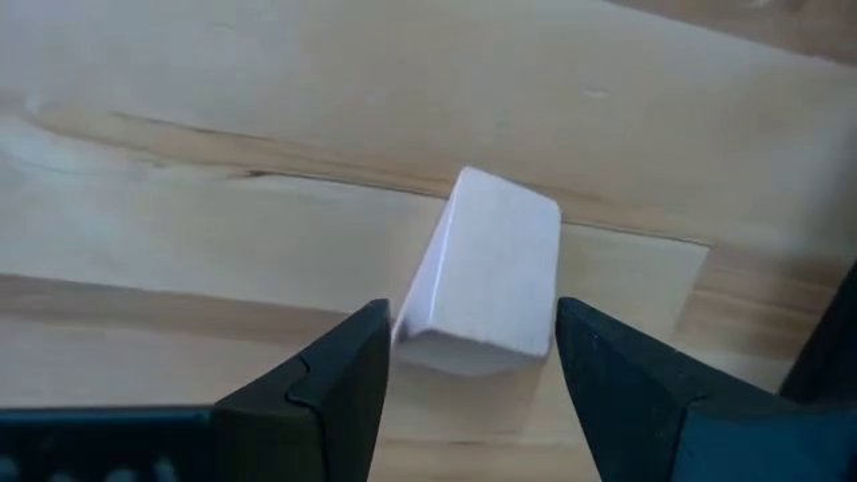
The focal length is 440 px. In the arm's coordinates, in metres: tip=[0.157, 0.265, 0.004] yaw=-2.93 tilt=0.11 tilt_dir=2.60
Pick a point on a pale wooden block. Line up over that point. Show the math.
Pale wooden block: pixel (485, 268)
Going straight down, the gripper lands at: (477, 316)
Offset right in the image ≈ 0.000 m
Offset up in the image ≈ 0.015 m
Image right, in the arm's axes = (cos(yaw), sin(yaw)) = (cos(-2.93), sin(-2.93)) = (-0.978, -0.210)
Image up, in the arm's axes = (-sin(yaw), cos(yaw)) = (0.210, -0.978)
Move = offset right * image right + offset up * image up = 0.000 * (-0.978, -0.210) + 0.015 * (0.210, -0.978) = (0.003, -0.015) m
Target = tip + move = (0.157, 0.265) + (0.003, -0.015) = (0.160, 0.250) m
Distance to move = sqrt(0.003^2 + (-0.015)^2) = 0.015 m
Lined up before moving (within 0.02 m)? 0.015 < 0.02, so yes
